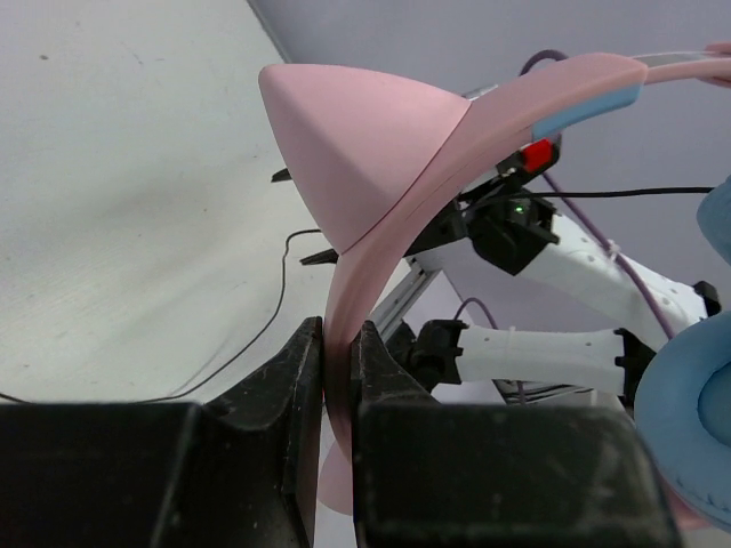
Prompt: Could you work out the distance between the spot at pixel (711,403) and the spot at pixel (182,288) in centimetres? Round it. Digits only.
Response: 49

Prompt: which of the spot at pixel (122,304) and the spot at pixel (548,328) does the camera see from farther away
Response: spot at pixel (548,328)

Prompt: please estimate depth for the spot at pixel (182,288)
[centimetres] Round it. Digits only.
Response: 52

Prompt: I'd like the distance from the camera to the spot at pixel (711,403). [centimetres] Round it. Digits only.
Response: 16

